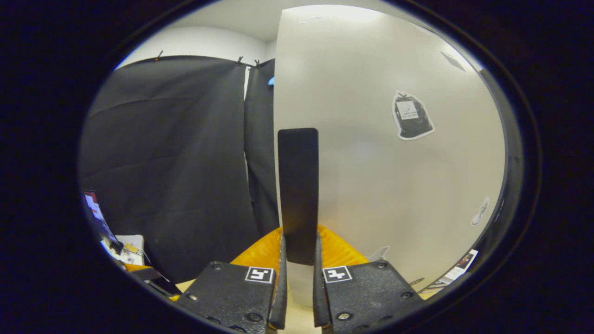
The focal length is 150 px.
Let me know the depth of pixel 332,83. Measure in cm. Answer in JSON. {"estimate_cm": 15.3}
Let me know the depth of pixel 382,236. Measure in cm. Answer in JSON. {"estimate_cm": 14.8}
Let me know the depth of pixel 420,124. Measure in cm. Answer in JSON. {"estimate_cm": 11.3}
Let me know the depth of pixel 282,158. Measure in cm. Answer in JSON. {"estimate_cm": 11.2}
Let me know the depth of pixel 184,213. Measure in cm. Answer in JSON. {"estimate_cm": 41.8}
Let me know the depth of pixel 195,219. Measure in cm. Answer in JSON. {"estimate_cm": 44.9}
